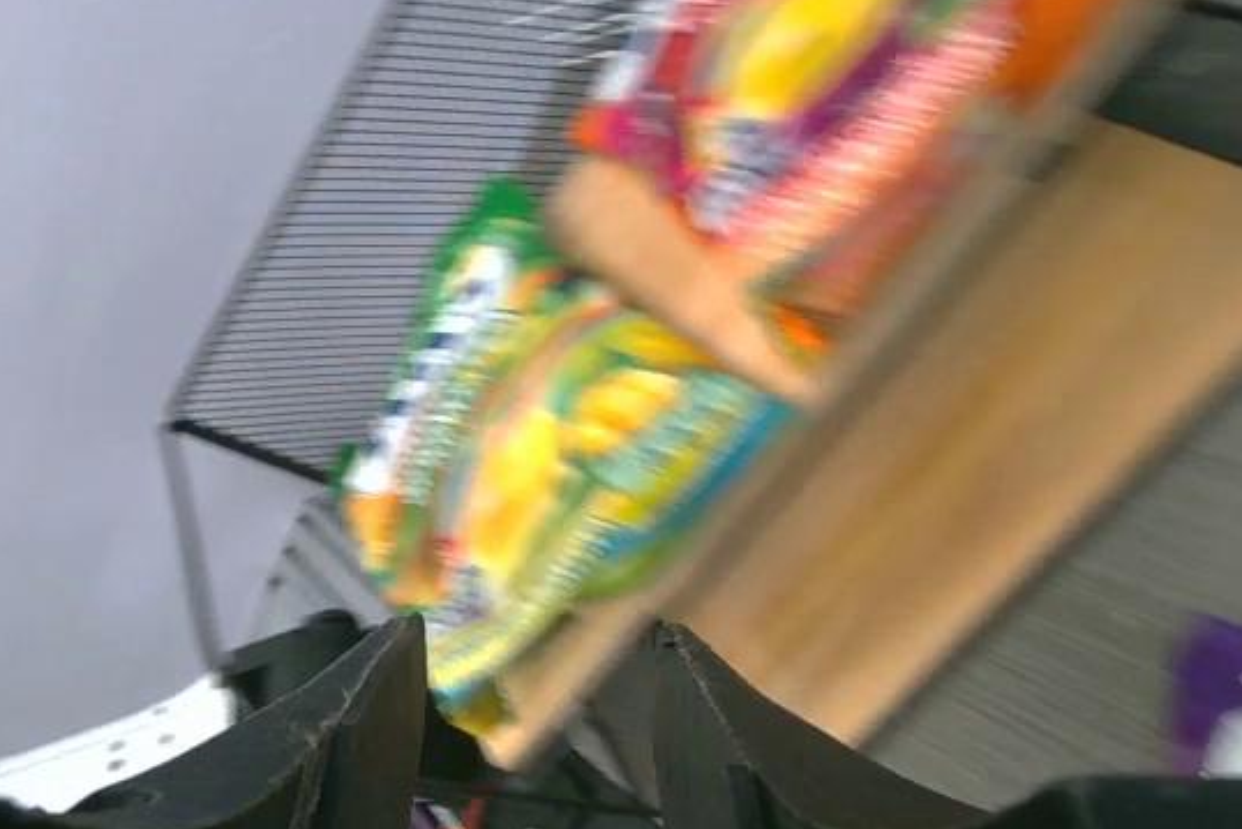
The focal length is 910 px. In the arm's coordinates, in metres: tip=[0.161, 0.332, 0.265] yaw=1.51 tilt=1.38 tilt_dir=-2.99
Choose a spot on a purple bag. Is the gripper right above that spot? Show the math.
Purple bag: pixel (1229, 666)
Going straight down, the gripper lands at: (1057, 794)
Offset right in the image ≈ 0.059 m
Offset up in the image ≈ 0.029 m
Image right, in the arm's axes = (cos(yaw), sin(yaw)) = (cos(1.51), sin(1.51)) = (0.061, 0.998)
Image up, in the arm's axes = (-sin(yaw), cos(yaw)) = (-0.998, 0.061)
Move = offset right × image right + offset up × image up = 0.059 × (0.061, 0.998) + 0.029 × (-0.998, 0.061) = (-0.025, 0.061) m
Target = tip + move = (0.161, 0.332) + (-0.025, 0.061) = (0.136, 0.393) m
Distance to move = √((-0.025)² + 0.061²) = 0.066 m
Lined up (within 0.02 m)? 0.066 ≥ 0.02, so no
